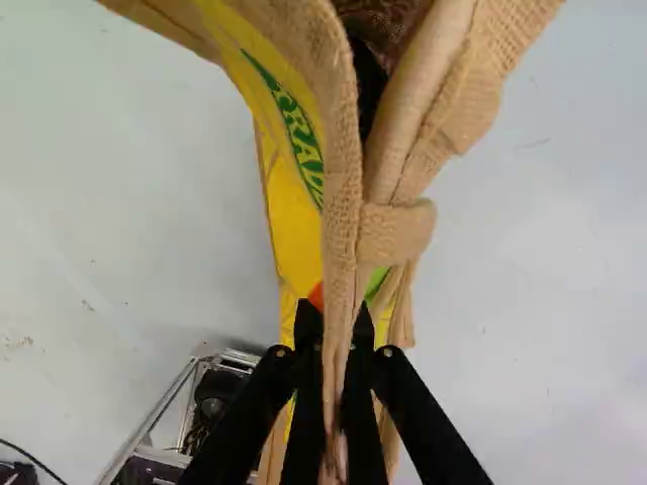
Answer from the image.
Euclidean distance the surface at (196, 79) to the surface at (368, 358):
60.8 cm
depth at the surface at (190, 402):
55.5 cm
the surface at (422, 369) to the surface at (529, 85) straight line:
72.1 cm
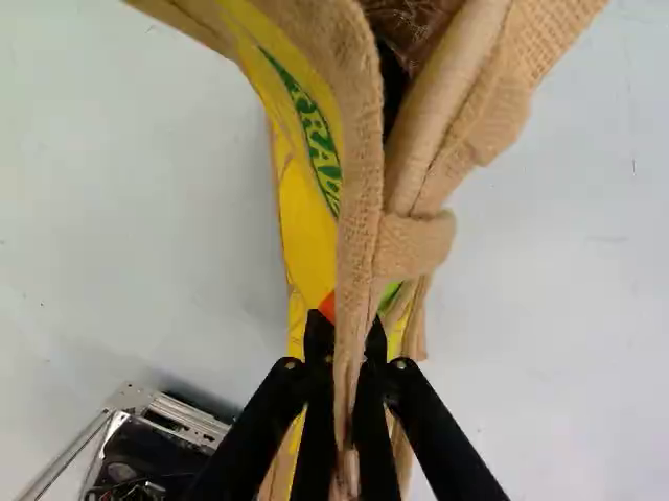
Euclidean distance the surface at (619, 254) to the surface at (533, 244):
16.0 cm
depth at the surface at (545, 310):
46.0 cm
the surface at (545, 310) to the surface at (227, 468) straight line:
55.8 cm
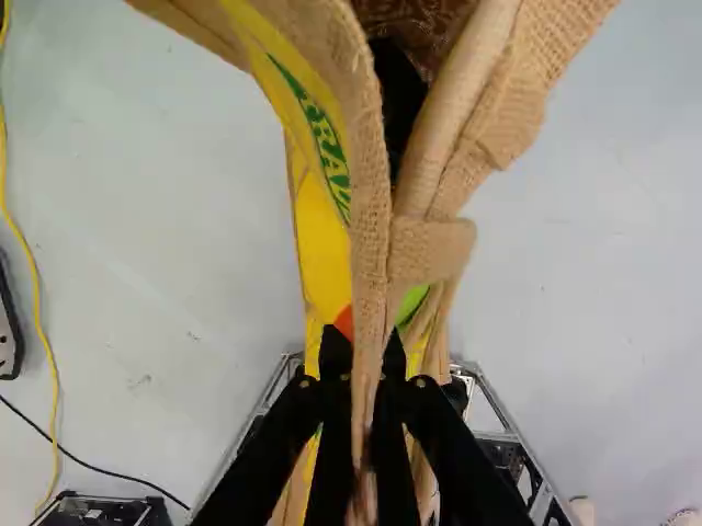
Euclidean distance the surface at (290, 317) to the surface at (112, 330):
57.9 cm
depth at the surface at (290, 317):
78.8 cm
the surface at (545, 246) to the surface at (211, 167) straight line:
91.0 cm
